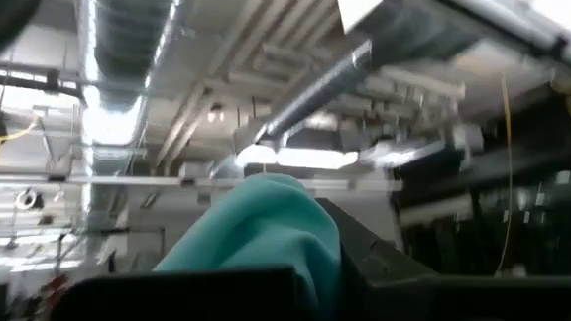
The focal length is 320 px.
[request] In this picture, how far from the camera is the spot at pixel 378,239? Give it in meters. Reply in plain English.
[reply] Measured from the camera, the spot at pixel 378,239 is 0.075 meters away.
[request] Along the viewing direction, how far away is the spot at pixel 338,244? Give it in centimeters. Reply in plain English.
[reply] The spot at pixel 338,244 appears at a camera distance of 7.4 centimeters.
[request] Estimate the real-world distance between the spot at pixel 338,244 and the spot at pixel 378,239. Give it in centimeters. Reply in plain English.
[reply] The distance from the spot at pixel 338,244 to the spot at pixel 378,239 is 1.0 centimeters.
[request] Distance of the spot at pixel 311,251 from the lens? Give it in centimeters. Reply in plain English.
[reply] Looking through the camera, the spot at pixel 311,251 is about 7.1 centimeters away.
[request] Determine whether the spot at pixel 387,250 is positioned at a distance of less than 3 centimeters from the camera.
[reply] no
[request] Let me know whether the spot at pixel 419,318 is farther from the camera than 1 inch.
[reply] yes
